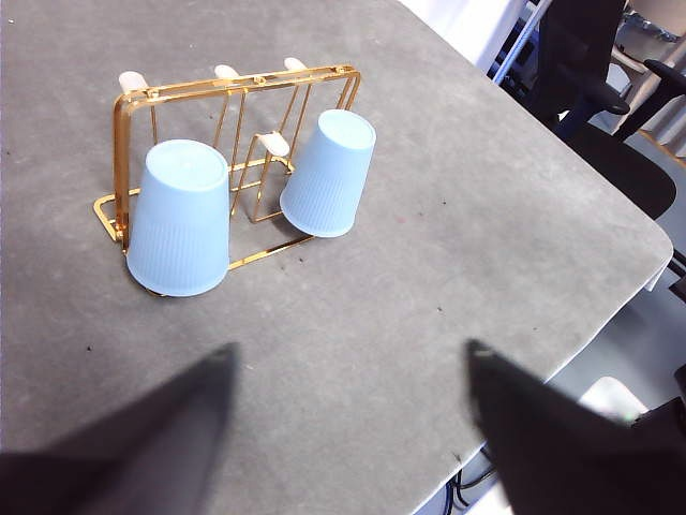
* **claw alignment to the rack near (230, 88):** left by 95 mm / up by 62 mm
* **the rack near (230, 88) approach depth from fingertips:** 293 mm
